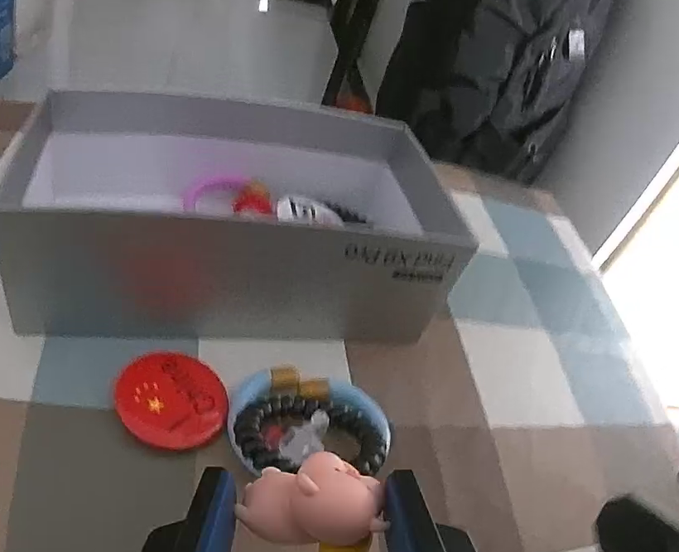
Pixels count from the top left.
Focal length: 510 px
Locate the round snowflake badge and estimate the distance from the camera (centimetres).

Not in this picture

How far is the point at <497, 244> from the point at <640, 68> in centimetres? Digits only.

30.0

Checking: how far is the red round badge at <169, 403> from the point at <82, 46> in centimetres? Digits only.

156.4

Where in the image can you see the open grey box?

<225, 258>

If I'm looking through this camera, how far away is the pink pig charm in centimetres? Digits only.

10.2

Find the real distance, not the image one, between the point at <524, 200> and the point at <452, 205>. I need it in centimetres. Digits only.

19.6

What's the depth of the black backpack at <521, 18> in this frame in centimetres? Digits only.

43.7

